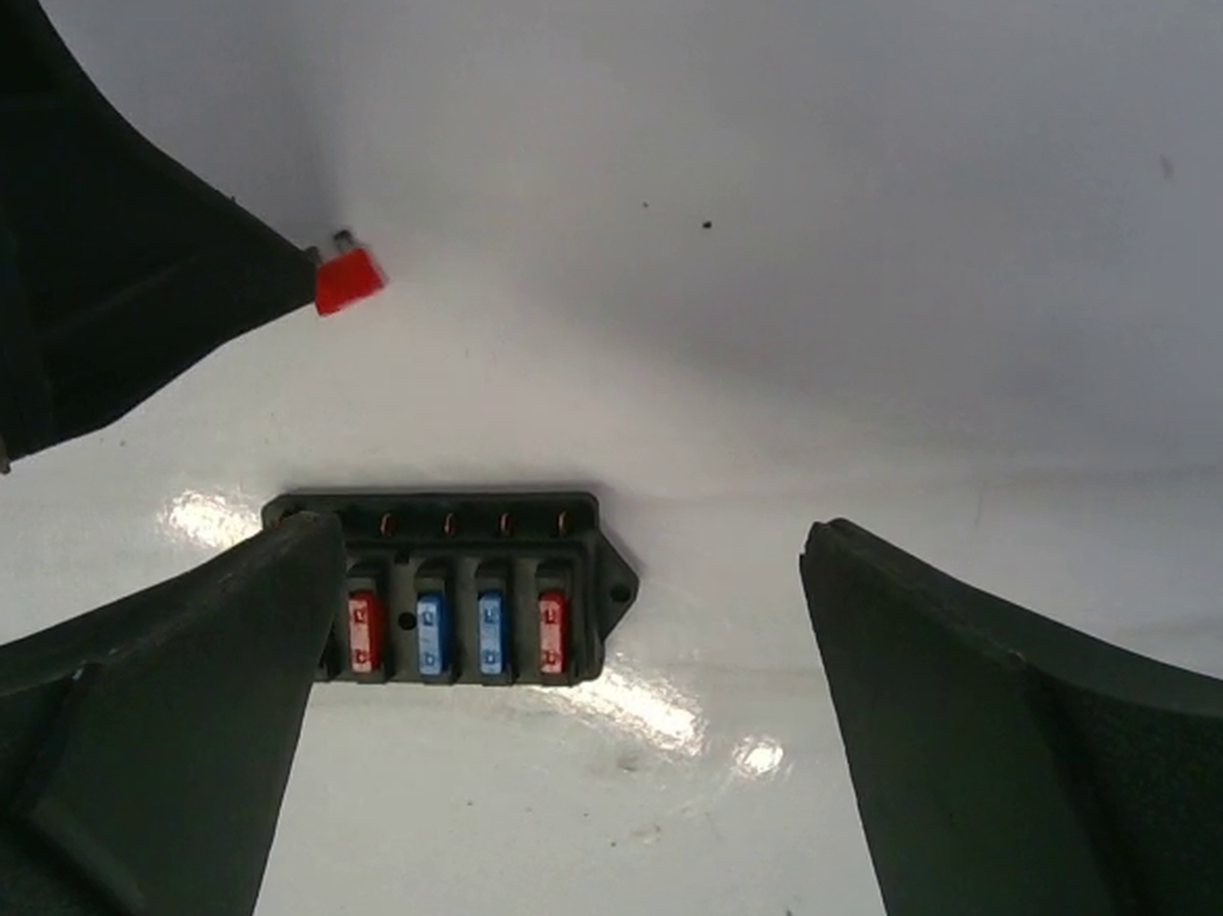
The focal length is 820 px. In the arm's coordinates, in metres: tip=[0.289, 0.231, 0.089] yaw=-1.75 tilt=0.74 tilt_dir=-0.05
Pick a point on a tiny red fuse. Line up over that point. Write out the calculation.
Tiny red fuse: at (552, 601)
Going straight down, the gripper lands at: (603, 461)
Gap right in the image ≈ -0.008 m
Gap up in the image ≈ -0.028 m
Image right, in the arm's axes = (cos(yaw), sin(yaw)) = (cos(-1.75), sin(-1.75)) = (-0.178, -0.984)
Image up, in the arm's axes = (-sin(yaw), cos(yaw)) = (0.984, -0.178)
Move = gap right × image right + gap up × image up = -0.008 × (-0.178, -0.984) + (-0.028) × (0.984, -0.178) = (-0.026, 0.013) m
Target = tip + move = (0.289, 0.231) + (-0.026, 0.013) = (0.263, 0.244) m
Distance to move = √((-0.026)² + 0.013²) = 0.029 m
Already lined up (within 0.02 m)? 0.029 ≥ 0.02, so no
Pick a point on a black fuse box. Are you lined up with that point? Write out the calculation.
Black fuse box: at (472, 587)
Going straight down, the gripper lands at: (603, 461)
Gap right in the image ≈ -0.031 m
Gap up in the image ≈ -0.028 m
Image right, in the arm's axes = (cos(yaw), sin(yaw)) = (cos(-1.75), sin(-1.75)) = (-0.178, -0.984)
Image up, in the arm's axes = (-sin(yaw), cos(yaw)) = (0.984, -0.178)
Move = gap right × image right + gap up × image up = -0.031 × (-0.178, -0.984) + (-0.028) × (0.984, -0.178) = (-0.022, 0.035) m
Target = tip + move = (0.289, 0.231) + (-0.022, 0.035) = (0.267, 0.266) m
Distance to move = √((-0.022)² + 0.035²) = 0.041 m
Lined up (within 0.02 m)? 0.041 ≥ 0.02, so no
